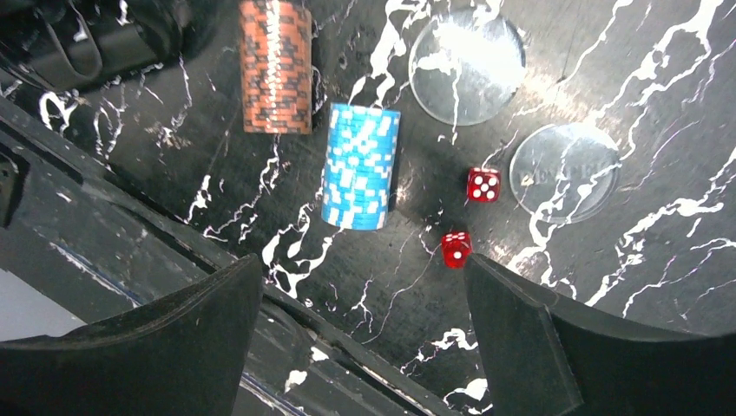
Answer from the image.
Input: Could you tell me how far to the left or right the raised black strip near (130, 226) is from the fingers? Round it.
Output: left 19 cm
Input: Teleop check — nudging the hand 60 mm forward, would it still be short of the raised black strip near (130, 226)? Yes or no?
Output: yes
